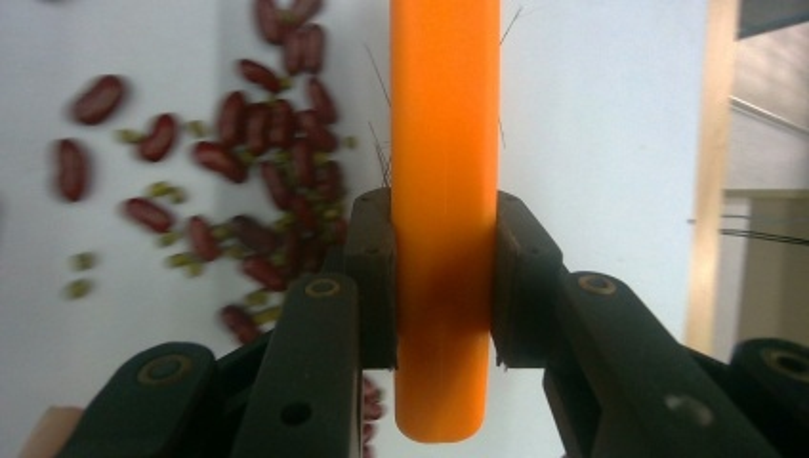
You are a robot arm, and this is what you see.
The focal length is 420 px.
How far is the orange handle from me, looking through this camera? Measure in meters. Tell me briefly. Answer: It's roughly 0.069 metres from the lens.
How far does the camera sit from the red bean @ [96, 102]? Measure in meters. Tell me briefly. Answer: I'd say 0.108 metres.
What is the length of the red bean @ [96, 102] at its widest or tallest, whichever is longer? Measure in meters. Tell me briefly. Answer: 0.015 metres.
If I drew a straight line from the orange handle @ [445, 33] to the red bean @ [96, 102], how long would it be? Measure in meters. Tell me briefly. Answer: Somewhere around 0.096 metres.
